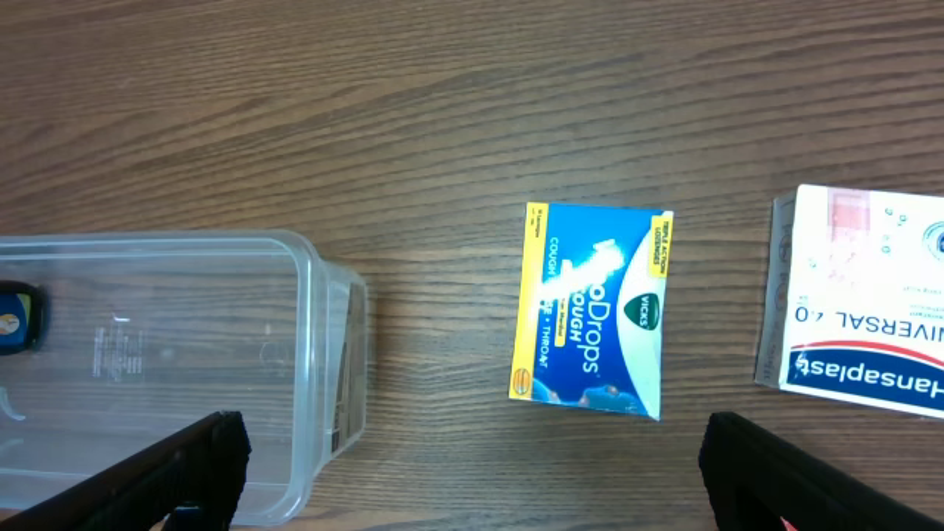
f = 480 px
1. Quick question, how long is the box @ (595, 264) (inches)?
4 in.
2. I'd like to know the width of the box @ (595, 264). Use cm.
8 cm.
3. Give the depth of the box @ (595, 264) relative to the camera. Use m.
0.26 m.
